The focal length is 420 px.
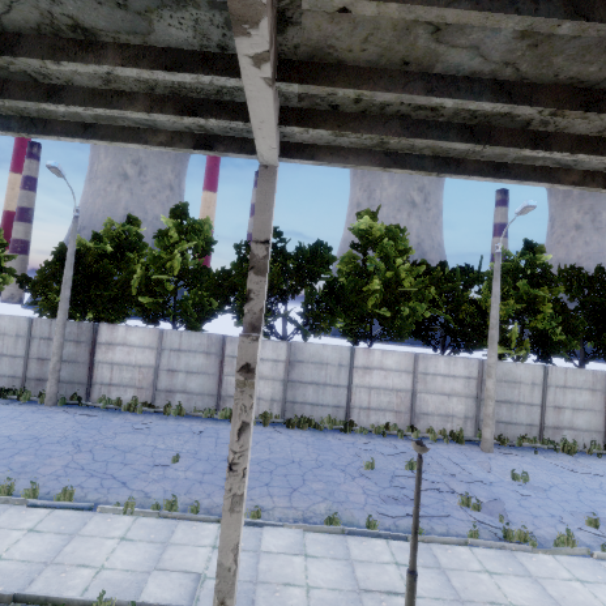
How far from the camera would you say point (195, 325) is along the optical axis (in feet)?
73.9

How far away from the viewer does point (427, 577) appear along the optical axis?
9.22m

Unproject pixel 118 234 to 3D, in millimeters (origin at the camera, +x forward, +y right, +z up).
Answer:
(34333, -15543, 5848)

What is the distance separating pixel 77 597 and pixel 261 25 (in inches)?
354

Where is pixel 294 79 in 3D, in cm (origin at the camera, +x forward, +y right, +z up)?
(461, -10, 257)

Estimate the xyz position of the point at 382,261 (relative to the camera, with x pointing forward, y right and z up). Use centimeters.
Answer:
(2361, 443, 240)

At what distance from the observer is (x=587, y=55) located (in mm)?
4221

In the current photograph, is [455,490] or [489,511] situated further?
[455,490]

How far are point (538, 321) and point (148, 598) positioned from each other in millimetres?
22125

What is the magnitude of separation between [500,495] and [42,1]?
16226 mm

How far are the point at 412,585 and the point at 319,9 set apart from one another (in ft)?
26.2

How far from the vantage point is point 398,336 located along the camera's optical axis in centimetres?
2419

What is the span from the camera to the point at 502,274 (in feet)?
81.4

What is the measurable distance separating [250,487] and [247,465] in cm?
683

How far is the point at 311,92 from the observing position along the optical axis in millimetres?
4747

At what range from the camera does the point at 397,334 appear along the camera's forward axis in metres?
24.0

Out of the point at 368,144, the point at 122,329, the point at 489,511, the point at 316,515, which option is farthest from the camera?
the point at 122,329

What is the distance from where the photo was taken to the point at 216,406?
19779 mm

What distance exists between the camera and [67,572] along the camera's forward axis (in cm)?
812

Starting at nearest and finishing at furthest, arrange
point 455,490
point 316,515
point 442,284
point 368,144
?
1. point 368,144
2. point 316,515
3. point 455,490
4. point 442,284

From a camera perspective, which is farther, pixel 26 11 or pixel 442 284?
pixel 442 284

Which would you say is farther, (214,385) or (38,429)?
(214,385)

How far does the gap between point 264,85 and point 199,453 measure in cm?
1335
